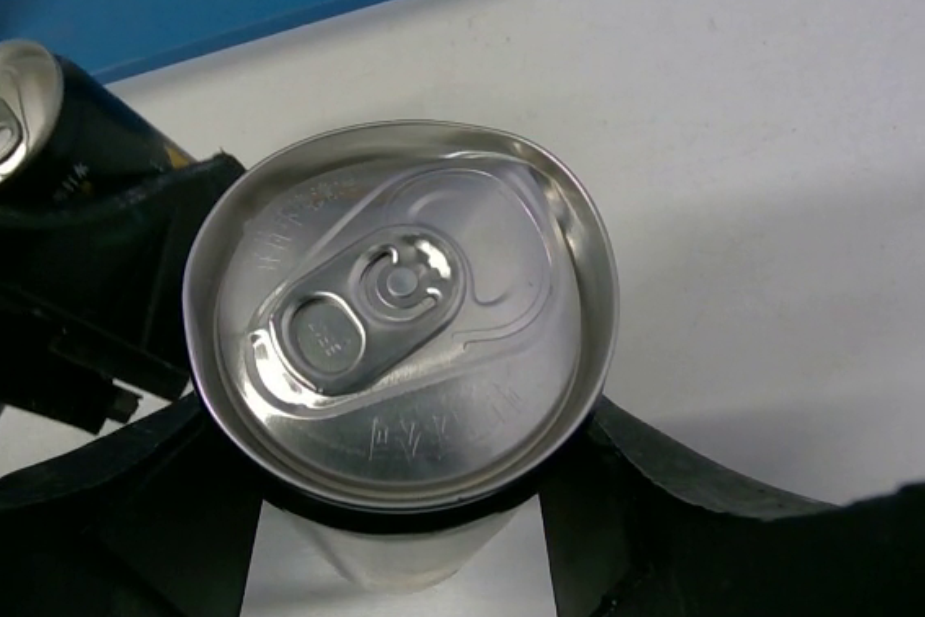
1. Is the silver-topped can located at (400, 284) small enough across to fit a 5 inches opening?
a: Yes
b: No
a: Yes
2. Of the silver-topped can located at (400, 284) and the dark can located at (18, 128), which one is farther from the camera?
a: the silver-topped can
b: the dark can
b: the dark can
